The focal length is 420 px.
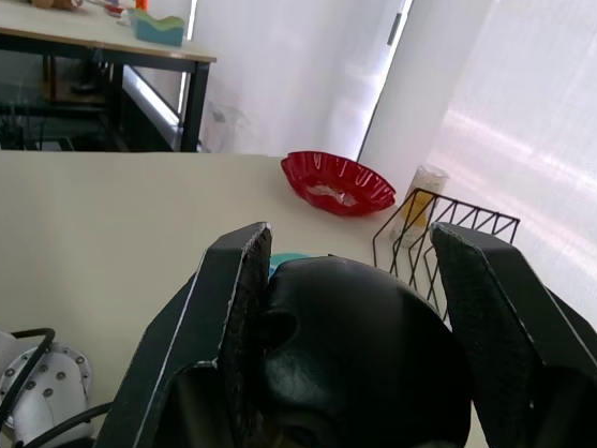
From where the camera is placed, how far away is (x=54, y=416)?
0.284 metres

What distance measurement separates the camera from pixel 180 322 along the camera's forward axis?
6.4 centimetres

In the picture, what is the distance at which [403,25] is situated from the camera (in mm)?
985

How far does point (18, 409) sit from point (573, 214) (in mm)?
795

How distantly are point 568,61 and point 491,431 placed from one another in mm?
826

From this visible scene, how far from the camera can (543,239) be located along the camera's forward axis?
0.749 meters

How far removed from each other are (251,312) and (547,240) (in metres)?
0.810

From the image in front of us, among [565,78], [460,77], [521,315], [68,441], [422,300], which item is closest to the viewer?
[521,315]

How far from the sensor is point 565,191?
71.4cm

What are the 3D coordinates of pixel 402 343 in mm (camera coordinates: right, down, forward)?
(18, 21, 73)

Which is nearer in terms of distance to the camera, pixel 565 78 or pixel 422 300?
pixel 422 300

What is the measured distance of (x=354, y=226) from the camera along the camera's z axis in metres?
0.788

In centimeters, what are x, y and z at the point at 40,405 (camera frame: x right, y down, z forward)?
(-17.2, 12.1, 28.6)

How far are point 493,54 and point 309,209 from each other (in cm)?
48.0

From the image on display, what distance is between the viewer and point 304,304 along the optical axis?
0.075m

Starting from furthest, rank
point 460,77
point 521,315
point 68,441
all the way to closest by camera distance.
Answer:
1. point 460,77
2. point 68,441
3. point 521,315

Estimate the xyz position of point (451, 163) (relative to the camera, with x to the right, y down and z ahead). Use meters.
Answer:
(0.332, -0.131, 0.897)

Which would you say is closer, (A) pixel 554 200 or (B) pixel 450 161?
(A) pixel 554 200

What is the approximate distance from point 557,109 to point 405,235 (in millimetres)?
347

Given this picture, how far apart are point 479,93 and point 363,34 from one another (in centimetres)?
40.5

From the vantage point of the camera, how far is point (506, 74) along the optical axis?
789mm

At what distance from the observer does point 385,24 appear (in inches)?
40.81

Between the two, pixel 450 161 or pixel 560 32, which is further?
pixel 450 161
